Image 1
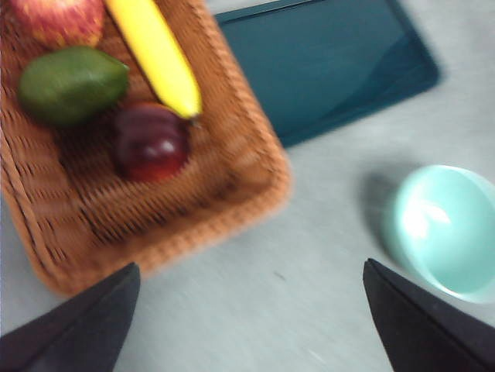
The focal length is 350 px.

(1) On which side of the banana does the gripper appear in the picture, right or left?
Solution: Right
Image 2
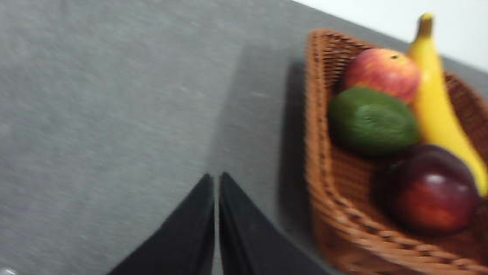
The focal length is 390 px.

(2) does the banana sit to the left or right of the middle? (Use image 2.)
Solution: Right
